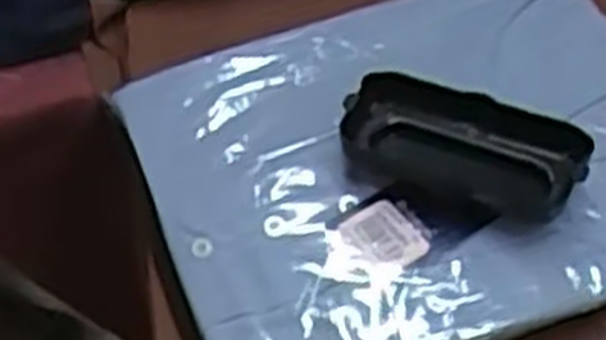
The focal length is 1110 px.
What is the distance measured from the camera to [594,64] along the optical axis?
23.07 inches

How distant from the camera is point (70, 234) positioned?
0.75m

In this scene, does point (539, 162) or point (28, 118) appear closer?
point (539, 162)

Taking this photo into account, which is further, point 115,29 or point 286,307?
point 115,29

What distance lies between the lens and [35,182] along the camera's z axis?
712mm

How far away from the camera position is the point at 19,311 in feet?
5.30

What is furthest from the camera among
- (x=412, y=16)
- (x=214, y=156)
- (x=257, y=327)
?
(x=412, y=16)

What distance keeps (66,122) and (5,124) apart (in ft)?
0.12

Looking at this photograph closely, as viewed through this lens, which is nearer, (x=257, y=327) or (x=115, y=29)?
(x=257, y=327)

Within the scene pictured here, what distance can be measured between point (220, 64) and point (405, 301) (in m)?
0.18

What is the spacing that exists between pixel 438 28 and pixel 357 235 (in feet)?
0.51

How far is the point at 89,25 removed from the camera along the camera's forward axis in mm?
696

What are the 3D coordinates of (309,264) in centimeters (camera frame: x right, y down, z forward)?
(0.3, 4.4, 51.7)

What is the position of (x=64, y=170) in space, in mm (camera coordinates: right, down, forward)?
(-152, 0, 704)

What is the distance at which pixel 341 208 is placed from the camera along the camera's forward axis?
0.54 meters

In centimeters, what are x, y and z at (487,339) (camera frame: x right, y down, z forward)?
(8.1, 7.5, 49.8)

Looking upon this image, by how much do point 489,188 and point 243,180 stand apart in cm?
12.0

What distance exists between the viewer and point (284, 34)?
24.57 inches

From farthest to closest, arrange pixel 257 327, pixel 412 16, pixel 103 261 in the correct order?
pixel 103 261 → pixel 412 16 → pixel 257 327

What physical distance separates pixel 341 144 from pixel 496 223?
0.282 feet

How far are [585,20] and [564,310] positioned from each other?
17.8 cm

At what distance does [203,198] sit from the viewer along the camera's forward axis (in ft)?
1.78

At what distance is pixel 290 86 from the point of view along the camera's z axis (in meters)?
0.60
